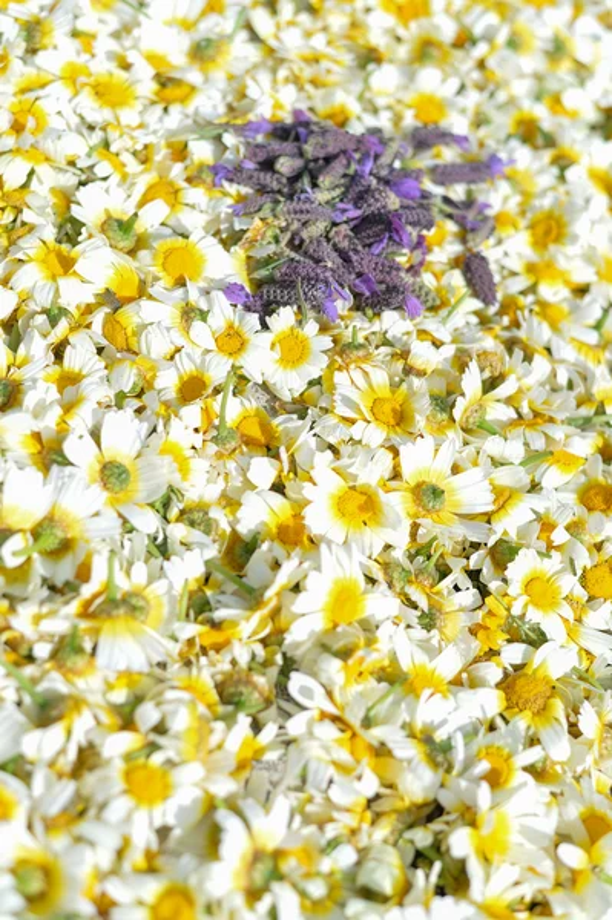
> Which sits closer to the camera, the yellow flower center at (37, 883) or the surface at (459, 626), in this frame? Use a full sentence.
Of the yellow flower center at (37, 883) and the surface at (459, 626), the camera is closer to the yellow flower center at (37, 883).
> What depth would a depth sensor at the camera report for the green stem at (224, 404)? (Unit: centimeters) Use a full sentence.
The range from the camera to the green stem at (224, 404) is 56.8 cm.
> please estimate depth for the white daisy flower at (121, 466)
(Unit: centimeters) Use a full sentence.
The white daisy flower at (121, 466) has a depth from the camera of 54.7 cm.
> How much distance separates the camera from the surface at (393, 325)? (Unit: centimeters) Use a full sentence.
The surface at (393, 325) sits 62.5 cm from the camera.
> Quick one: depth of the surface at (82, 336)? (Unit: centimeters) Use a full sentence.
The z-distance from the camera to the surface at (82, 336) is 58.3 cm.
